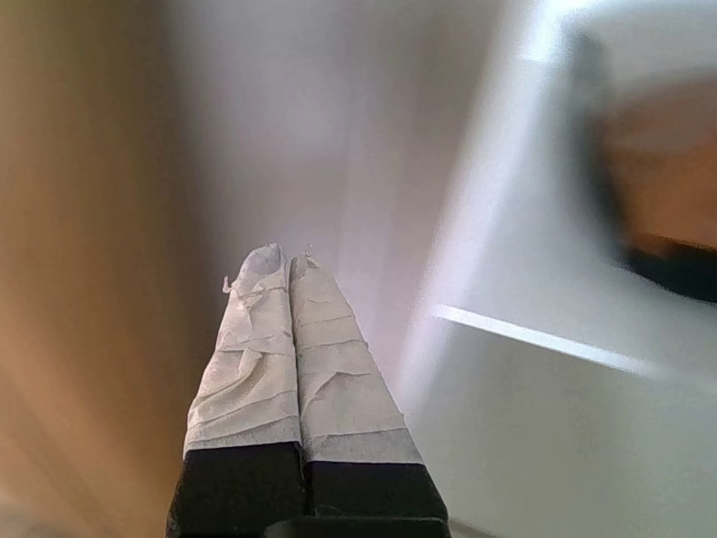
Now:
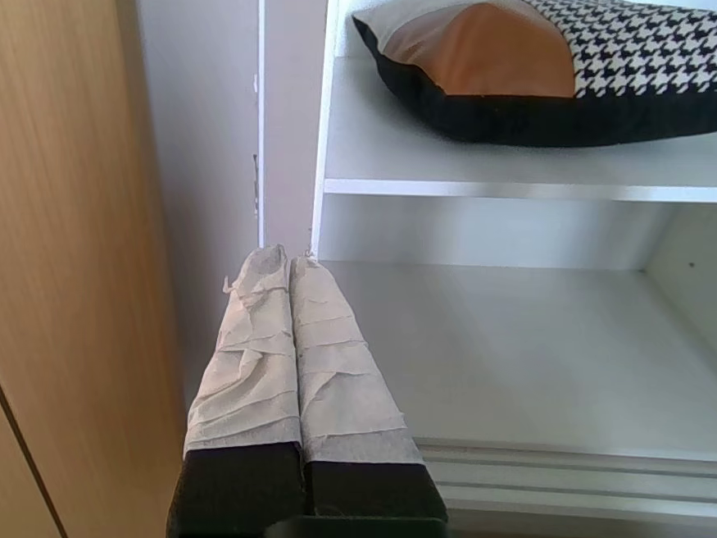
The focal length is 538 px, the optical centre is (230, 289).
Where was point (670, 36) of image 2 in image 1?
out of view
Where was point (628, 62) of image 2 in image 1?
out of view
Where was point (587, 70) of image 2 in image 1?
out of view
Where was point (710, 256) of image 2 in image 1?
out of view
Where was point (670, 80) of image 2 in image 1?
out of view
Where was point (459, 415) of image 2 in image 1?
[595, 525]
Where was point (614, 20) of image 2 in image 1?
out of view
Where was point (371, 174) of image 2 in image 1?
[557, 301]
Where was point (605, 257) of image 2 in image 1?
out of view
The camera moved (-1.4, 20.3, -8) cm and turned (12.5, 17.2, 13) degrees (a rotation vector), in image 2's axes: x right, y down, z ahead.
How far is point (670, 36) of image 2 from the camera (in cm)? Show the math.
Same point in image 1: out of view, so can't triangulate
Estimated depth ≈ 58.3 cm
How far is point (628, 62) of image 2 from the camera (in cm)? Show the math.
Same point in image 1: out of view, so can't triangulate
Estimated depth ≈ 57.6 cm
